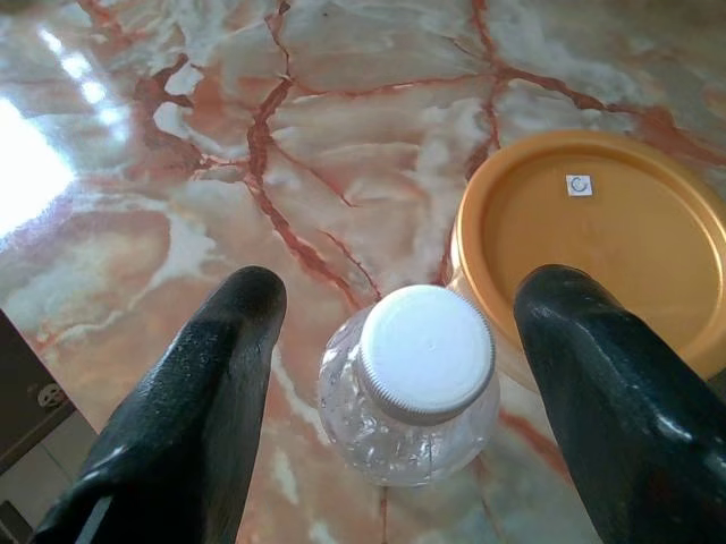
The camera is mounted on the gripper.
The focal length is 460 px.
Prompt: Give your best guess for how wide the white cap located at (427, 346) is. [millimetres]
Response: 28mm

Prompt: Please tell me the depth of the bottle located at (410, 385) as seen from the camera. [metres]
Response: 0.096m

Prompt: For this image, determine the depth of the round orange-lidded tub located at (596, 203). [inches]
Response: 8.6in

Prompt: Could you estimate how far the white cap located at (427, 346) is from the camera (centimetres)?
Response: 9.9cm

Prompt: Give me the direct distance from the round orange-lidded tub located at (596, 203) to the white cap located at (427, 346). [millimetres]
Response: 160mm

